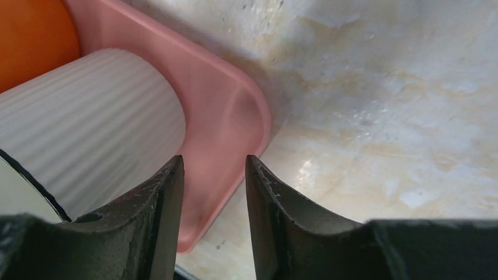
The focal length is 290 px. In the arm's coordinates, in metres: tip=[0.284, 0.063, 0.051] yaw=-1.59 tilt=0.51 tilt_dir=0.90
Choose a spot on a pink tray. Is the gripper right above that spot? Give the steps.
Pink tray: pixel (225, 105)
Going straight down, the gripper lands at: (239, 125)
Gap right in the picture ~ -0.010 m
Gap up in the picture ~ 0.012 m
Picture right, in the arm's axes = (cos(yaw), sin(yaw)) = (cos(-1.59), sin(-1.59)) = (-0.019, -1.000)
Picture up, in the arm's axes = (-sin(yaw), cos(yaw)) = (1.000, -0.019)
Move = gap right * picture right + gap up * picture up = -0.010 * (-0.019, -1.000) + 0.012 * (1.000, -0.019) = (0.012, 0.010) m
New position = tip + move = (0.284, 0.063) + (0.012, 0.010) = (0.296, 0.073) m
Length of the move = sqrt(0.012**2 + 0.010**2) = 0.016 m
Lined up (within 0.02 m)? 0.016 < 0.02, so yes
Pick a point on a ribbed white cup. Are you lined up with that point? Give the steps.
Ribbed white cup: pixel (82, 129)
Going straight down, the gripper lands at: (239, 125)
Gap right in the picture ~ -0.050 m
Gap up in the picture ~ 0.024 m
Picture right, in the arm's axes = (cos(yaw), sin(yaw)) = (cos(-1.59), sin(-1.59)) = (-0.019, -1.000)
Picture up, in the arm's axes = (-sin(yaw), cos(yaw)) = (1.000, -0.019)
Move = gap right * picture right + gap up * picture up = -0.050 * (-0.019, -1.000) + 0.024 * (1.000, -0.019) = (0.025, 0.050) m
New position = tip + move = (0.284, 0.063) + (0.025, 0.050) = (0.309, 0.113) m
Length of the move = sqrt(0.025**2 + 0.050**2) = 0.056 m
Lined up (within 0.02 m)? 0.056 >= 0.02, so no
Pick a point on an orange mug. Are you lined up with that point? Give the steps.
Orange mug: pixel (7, 36)
Going straight down, the gripper lands at: (239, 125)
Gap right in the picture ~ -0.114 m
Gap up in the picture ~ 0.053 m
Picture right, in the arm's axes = (cos(yaw), sin(yaw)) = (cos(-1.59), sin(-1.59)) = (-0.019, -1.000)
Picture up, in the arm's axes = (-sin(yaw), cos(yaw)) = (1.000, -0.019)
Move = gap right * picture right + gap up * picture up = -0.114 * (-0.019, -1.000) + 0.053 * (1.000, -0.019) = (0.055, 0.113) m
New position = tip + move = (0.284, 0.063) + (0.055, 0.113) = (0.339, 0.176) m
Length of the move = sqrt(0.055**2 + 0.113**2) = 0.126 m
Lined up (within 0.02 m)? 0.126 >= 0.02, so no
